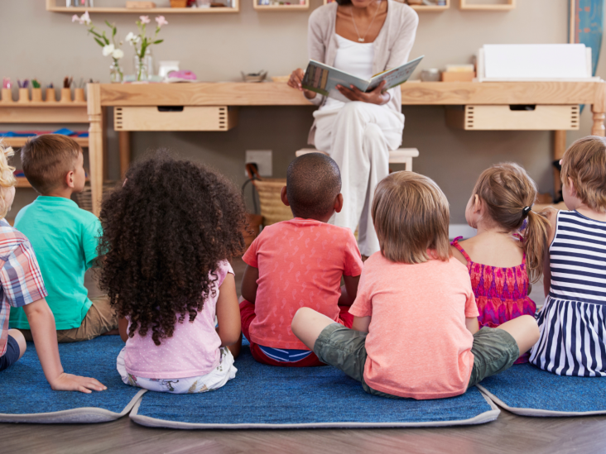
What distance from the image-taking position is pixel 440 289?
3.43ft

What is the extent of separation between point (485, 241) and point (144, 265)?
30.0 inches

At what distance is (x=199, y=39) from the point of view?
2.97 meters

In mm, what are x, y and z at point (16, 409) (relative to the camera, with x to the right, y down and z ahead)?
(-536, 342, 1037)

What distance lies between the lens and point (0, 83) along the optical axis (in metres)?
3.02

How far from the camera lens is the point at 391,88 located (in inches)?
90.8

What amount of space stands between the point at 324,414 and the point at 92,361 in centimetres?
61

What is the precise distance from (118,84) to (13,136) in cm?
92

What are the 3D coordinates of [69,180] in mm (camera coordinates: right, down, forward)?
(-606, -121, 1443)

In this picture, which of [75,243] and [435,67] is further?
[435,67]

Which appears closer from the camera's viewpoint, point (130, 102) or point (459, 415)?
point (459, 415)

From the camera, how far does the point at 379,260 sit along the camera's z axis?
3.63ft

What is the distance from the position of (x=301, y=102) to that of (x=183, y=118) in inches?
20.7

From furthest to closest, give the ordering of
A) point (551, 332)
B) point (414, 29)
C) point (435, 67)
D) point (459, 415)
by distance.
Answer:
1. point (435, 67)
2. point (414, 29)
3. point (551, 332)
4. point (459, 415)

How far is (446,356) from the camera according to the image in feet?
3.38

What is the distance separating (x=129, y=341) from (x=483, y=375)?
707mm

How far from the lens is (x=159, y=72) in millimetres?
2905

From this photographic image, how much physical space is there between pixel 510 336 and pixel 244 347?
657 millimetres

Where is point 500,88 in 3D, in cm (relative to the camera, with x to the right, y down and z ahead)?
(84, -59, 237)

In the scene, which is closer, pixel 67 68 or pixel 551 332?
pixel 551 332

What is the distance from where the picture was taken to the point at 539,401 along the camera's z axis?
107 centimetres

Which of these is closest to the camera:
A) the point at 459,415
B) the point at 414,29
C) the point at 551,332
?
the point at 459,415

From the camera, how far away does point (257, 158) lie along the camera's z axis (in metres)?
3.10
